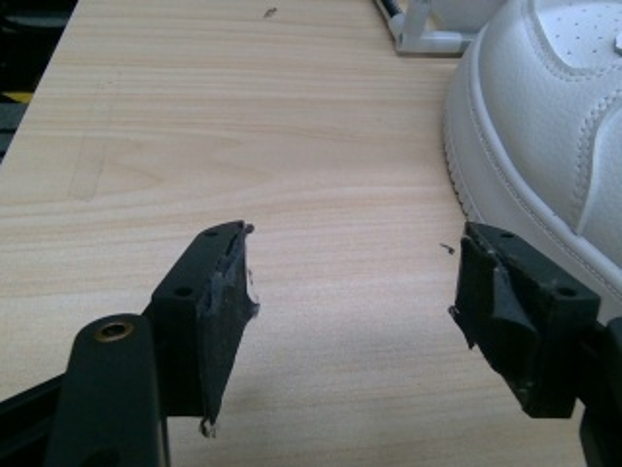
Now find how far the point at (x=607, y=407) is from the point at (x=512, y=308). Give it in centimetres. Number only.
2.1
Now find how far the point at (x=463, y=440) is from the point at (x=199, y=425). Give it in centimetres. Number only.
7.0
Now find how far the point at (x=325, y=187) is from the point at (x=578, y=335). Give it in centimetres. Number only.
11.3
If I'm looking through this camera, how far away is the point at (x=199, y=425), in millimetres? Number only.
109
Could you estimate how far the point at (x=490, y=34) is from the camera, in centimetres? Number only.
17.4
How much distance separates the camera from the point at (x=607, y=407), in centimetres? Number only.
6.2
